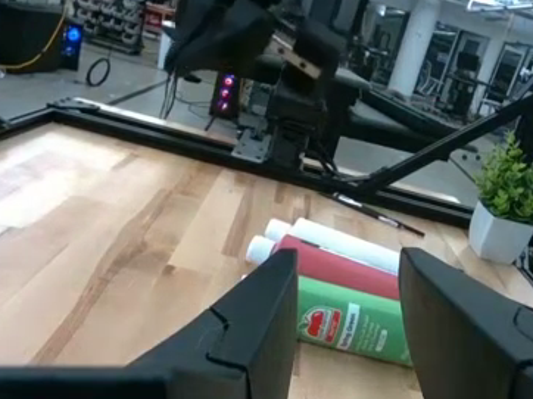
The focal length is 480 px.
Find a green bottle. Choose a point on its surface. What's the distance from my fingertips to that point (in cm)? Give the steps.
Where the fingertips would meet: at (353, 266), depth ≈ 11.0 cm
Green bottle: at (349, 318), depth ≈ 37.1 cm
Ahead = object depth - fingertip depth = 37.1 - 11.0 = 26.1 cm
Right of the fingertips ≈ 2.2 cm
Down from the fingertips ≈ 8.7 cm
Straight-line distance = √(ahead² + right² + down²) = √(26.1² + 2.2² + 8.7²) = 27.6 cm
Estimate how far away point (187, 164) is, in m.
0.717
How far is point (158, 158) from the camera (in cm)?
70.8
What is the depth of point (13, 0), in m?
4.254
